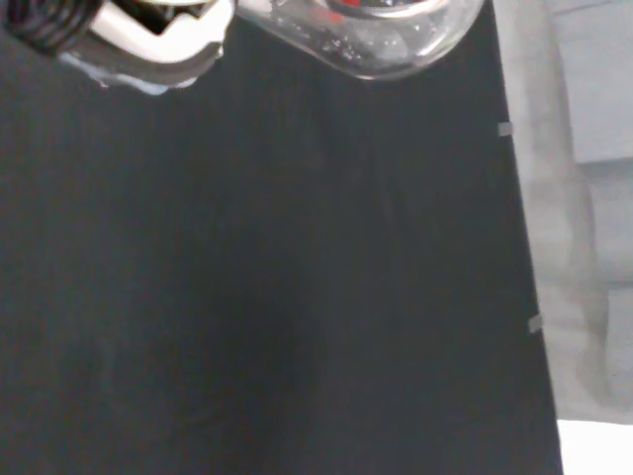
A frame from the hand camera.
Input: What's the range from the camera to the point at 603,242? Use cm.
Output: About 97.1 centimeters
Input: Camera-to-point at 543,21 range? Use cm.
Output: About 96.3 centimeters
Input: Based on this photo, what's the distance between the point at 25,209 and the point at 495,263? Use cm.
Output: About 55.7 centimeters
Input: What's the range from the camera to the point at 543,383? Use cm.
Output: About 81.4 centimeters
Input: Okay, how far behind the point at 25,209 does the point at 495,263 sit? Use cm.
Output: About 40.8 centimeters
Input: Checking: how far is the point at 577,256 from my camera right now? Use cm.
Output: About 100.3 centimeters
